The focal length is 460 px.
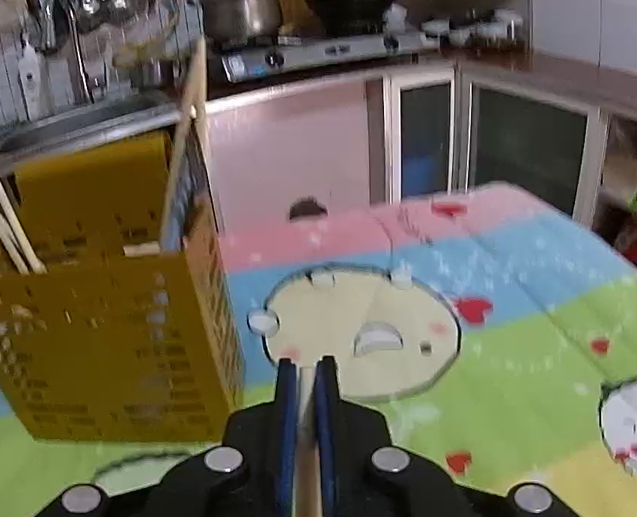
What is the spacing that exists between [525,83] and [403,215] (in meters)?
1.071

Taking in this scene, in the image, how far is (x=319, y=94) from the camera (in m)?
1.271

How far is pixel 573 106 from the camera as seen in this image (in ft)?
3.698

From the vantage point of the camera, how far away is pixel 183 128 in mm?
235

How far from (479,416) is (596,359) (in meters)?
0.098

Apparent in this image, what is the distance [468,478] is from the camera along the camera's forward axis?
0.708ft

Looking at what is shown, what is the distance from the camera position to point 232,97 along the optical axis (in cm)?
108.4

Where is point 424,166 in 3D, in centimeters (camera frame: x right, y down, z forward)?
(37.1, -32.1, 156.8)

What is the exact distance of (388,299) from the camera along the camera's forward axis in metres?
0.350

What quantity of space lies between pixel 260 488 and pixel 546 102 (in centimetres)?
141.5

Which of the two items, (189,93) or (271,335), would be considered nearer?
(189,93)

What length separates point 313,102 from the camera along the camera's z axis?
50.24 inches

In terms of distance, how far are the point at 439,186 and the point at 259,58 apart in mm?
829

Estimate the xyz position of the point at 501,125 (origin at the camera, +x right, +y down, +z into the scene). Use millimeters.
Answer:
(607, -436, 1394)

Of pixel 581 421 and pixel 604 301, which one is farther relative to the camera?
pixel 604 301

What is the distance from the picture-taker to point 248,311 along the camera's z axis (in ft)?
1.162

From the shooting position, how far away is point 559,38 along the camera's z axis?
1578 mm

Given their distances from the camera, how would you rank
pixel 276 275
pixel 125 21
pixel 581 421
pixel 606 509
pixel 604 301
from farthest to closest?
1. pixel 125 21
2. pixel 276 275
3. pixel 604 301
4. pixel 581 421
5. pixel 606 509

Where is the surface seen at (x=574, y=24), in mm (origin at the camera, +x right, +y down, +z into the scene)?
(1050, -942, 1488)

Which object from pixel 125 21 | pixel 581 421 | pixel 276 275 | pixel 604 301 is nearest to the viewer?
pixel 581 421

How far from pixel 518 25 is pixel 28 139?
1841 mm

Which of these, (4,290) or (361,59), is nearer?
(4,290)

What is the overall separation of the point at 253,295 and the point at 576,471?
0.268 m
